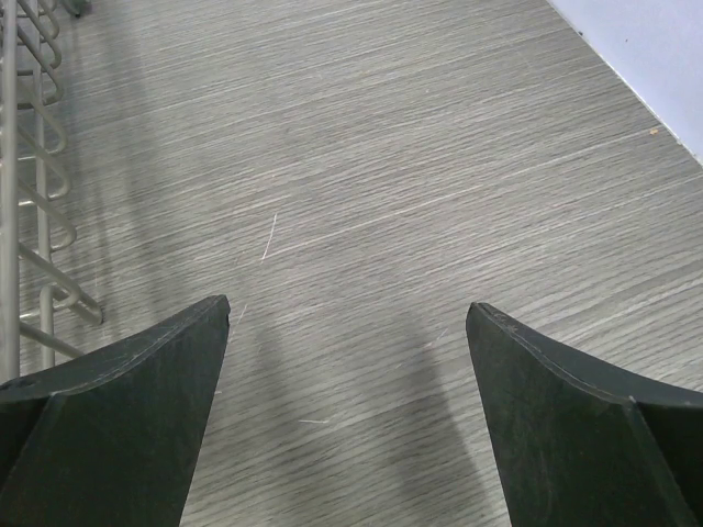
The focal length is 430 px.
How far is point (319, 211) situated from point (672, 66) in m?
0.23

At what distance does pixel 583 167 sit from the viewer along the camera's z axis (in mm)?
239

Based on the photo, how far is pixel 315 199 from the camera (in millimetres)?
233

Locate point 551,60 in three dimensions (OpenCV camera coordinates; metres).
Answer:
(0.131, -0.133, 0.280)

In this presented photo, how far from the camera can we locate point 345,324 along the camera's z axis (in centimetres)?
20.0

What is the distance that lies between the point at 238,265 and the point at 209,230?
2.8 cm

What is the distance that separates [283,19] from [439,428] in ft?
0.95

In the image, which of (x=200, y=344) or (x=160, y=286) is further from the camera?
(x=160, y=286)

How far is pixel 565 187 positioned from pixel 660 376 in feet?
0.34

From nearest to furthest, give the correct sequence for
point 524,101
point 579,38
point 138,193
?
point 138,193, point 524,101, point 579,38

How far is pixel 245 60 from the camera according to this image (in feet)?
0.94

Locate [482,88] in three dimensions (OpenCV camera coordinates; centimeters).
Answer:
(8.2, -11.0, 26.9)

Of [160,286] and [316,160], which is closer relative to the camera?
[160,286]

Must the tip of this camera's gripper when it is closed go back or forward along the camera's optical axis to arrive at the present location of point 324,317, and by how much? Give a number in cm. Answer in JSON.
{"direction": "forward", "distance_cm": 5.2}

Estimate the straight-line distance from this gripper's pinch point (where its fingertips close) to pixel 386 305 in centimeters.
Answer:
5.7

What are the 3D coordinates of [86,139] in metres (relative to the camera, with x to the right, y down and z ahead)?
(-0.161, -0.074, 0.256)

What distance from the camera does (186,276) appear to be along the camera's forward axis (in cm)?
21.3

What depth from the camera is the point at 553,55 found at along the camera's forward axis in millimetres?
282

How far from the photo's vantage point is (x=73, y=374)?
8.1 cm

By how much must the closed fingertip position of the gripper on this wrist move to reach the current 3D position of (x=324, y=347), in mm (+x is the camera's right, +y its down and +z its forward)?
(-10, 20, 46)

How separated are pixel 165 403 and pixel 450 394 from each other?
12.2 centimetres

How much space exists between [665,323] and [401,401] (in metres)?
0.13

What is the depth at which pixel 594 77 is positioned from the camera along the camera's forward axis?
27.2 centimetres

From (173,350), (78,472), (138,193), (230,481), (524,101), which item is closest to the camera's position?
(78,472)

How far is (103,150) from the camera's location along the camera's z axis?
0.25 meters

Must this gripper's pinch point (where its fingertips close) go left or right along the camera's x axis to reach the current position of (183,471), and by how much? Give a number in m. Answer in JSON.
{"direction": "left", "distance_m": 0.042}

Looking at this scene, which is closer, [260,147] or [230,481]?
[230,481]
